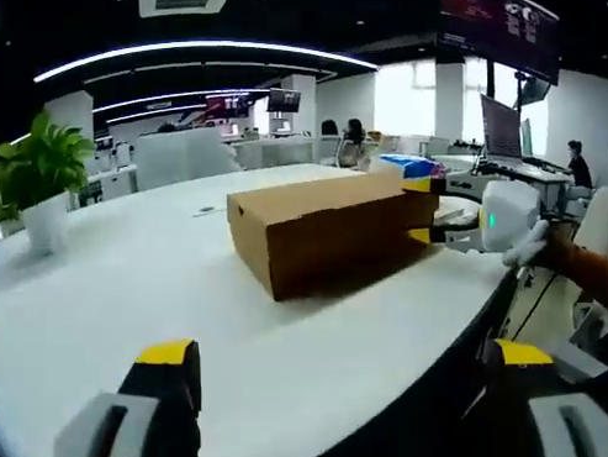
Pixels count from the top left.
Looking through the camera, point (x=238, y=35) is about three hundred eleven centimetres away.
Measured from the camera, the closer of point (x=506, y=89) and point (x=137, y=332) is point (x=137, y=332).
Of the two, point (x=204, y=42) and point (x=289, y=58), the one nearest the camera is point (x=204, y=42).
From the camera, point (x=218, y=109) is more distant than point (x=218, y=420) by three hundred twelve centimetres.
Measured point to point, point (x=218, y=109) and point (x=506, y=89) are four hundred sixty-eight centimetres apart.
